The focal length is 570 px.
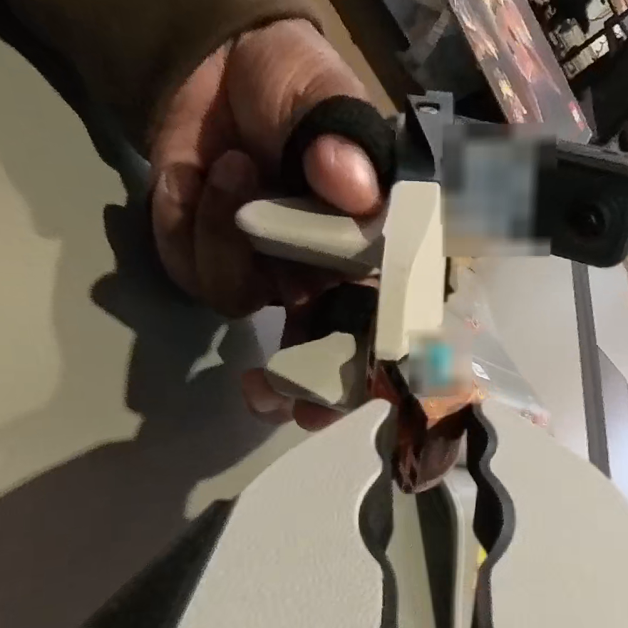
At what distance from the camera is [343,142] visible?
178 mm

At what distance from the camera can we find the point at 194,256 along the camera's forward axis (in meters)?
0.238

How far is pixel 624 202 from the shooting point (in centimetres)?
22.6

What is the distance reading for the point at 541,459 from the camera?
0.317 ft

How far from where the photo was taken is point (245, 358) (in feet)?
0.908
